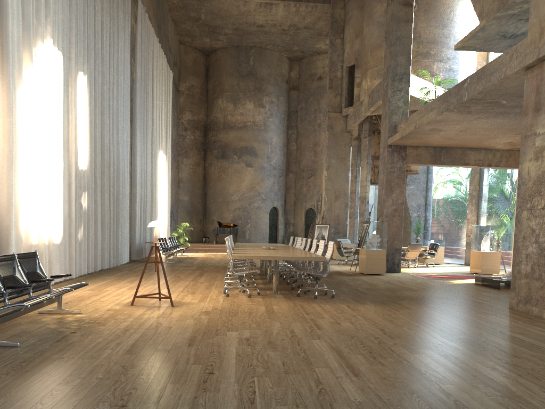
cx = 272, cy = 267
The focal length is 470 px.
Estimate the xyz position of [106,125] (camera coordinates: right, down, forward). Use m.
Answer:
(-4.25, -3.65, 11.98)

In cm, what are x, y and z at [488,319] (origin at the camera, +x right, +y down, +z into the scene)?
(313, 74, 676)

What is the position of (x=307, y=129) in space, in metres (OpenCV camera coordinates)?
(2.12, -8.27, 28.03)

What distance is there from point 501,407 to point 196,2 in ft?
75.8

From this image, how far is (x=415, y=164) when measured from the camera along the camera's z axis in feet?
46.5

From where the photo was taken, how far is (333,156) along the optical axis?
68.6 ft

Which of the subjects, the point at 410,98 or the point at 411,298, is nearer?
the point at 411,298

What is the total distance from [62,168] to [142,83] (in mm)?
8226

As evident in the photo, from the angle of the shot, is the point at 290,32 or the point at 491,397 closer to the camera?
the point at 491,397

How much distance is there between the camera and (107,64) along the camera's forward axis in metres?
11.9

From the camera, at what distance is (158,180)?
19645 mm

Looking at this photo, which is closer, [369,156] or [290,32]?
[369,156]

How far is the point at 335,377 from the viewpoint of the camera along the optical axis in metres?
3.83

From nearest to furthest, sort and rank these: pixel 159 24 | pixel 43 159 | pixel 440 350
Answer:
pixel 440 350, pixel 43 159, pixel 159 24

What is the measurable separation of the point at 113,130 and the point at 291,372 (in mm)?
10750

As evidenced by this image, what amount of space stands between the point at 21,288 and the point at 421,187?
61.2ft

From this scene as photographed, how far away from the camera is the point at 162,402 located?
125 inches

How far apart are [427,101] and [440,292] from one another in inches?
246

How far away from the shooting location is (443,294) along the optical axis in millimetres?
9422

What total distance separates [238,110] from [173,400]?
1008 inches

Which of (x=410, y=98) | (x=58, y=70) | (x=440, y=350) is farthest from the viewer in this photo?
(x=410, y=98)

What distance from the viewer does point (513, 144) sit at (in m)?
13.4

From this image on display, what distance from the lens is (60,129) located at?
8929mm
